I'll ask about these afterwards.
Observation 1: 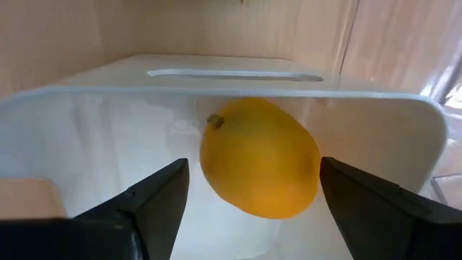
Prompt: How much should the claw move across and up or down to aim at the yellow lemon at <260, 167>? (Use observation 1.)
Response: 0.3 centimeters right and 0.5 centimeters up

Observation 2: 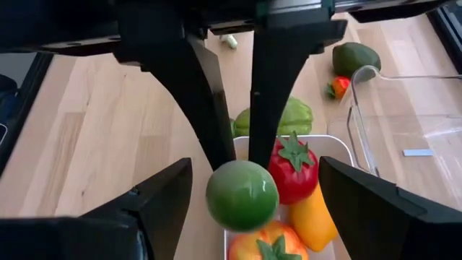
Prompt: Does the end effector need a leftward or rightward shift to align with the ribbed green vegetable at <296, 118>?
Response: right

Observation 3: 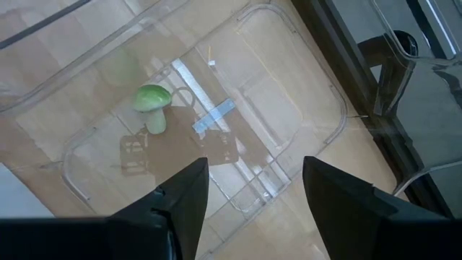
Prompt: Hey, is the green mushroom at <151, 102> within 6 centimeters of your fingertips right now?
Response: nope

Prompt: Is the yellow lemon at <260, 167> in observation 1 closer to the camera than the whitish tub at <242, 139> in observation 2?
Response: yep

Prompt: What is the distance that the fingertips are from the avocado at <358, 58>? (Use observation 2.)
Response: 33.3 centimeters

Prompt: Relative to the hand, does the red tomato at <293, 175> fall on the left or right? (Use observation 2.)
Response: right

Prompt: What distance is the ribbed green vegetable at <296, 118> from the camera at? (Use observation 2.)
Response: 29.7 centimeters

